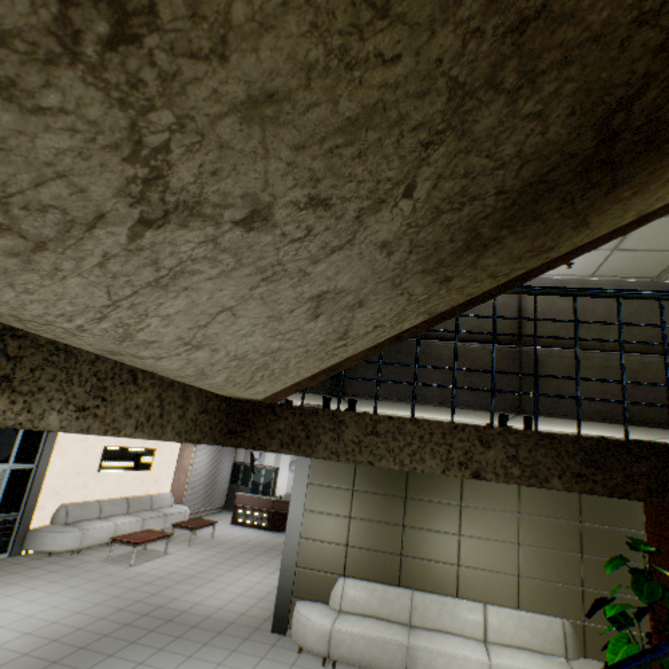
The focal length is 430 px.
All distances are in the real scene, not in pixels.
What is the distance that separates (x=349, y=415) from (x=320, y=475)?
635 centimetres

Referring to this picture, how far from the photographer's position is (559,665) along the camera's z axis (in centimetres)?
641

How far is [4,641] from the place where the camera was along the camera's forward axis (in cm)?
653

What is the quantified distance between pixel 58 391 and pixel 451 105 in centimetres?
154

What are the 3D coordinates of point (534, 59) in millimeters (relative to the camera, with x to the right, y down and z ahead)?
(495, -679, 1032)

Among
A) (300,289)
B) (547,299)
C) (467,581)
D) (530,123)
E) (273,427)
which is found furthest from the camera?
(467,581)

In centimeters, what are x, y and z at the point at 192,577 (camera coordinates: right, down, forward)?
(-337, 576, 1038)

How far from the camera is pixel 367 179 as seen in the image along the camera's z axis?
1.19 m

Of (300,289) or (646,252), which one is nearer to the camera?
(300,289)

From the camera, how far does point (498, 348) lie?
288 cm

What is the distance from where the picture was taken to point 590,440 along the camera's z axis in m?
2.30

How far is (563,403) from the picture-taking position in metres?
2.69

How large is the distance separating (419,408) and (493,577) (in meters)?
6.05

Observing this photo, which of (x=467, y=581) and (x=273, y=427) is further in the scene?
(x=467, y=581)

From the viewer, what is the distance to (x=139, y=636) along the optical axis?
7173mm

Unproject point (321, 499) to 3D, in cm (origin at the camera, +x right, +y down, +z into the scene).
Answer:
(-24, 321, 839)

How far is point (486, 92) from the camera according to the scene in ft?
3.51

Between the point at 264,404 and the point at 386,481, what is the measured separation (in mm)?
6141

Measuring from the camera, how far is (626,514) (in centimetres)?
724

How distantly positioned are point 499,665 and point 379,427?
6149 millimetres

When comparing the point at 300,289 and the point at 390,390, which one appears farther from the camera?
the point at 390,390

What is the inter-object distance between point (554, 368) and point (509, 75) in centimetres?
217

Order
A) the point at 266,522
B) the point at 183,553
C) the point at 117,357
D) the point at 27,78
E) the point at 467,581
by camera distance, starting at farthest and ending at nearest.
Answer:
the point at 266,522
the point at 183,553
the point at 467,581
the point at 117,357
the point at 27,78
